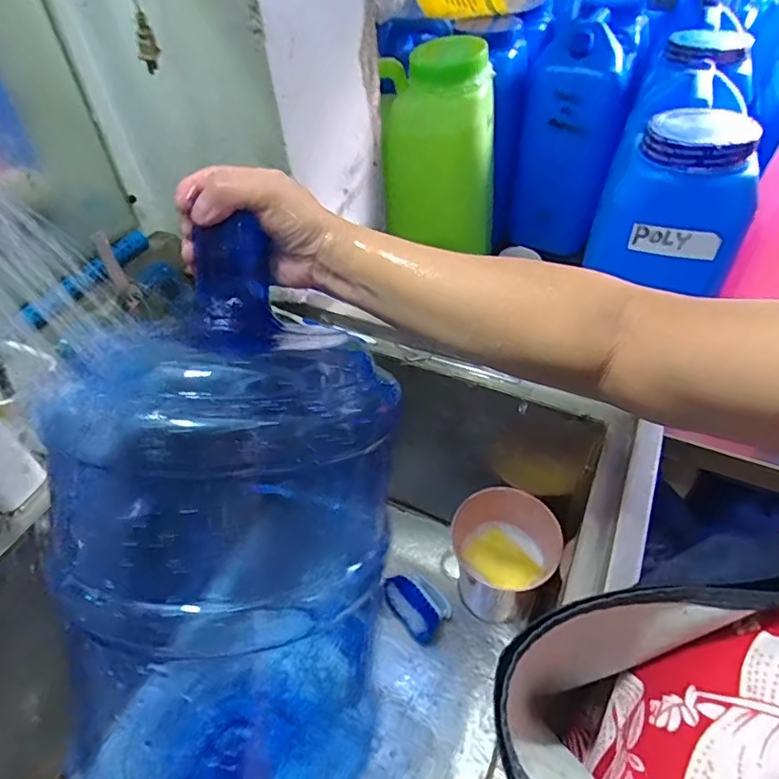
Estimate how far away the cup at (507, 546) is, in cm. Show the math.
Opposite edges: (503, 486), (503, 623)
Actual span ≈ 20.7 cm
Span in the image = 623 - 486 = 137 px
Focal length ≈ 530 px
Distance from the camera = focal length · actual span / span in the image = 530 · 20.7 / 137 = 80.1 cm
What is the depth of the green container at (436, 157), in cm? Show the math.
Opposite edges: (438, 38), (445, 249)
Actual span ≈ 37.2 cm
Span in the image = √((445 - 438)² + (249 - 38)²) = 211 px
Distance from the camera = focal length · actual span / span in the image = 530 · 37.2 / 211 = 93.4 cm
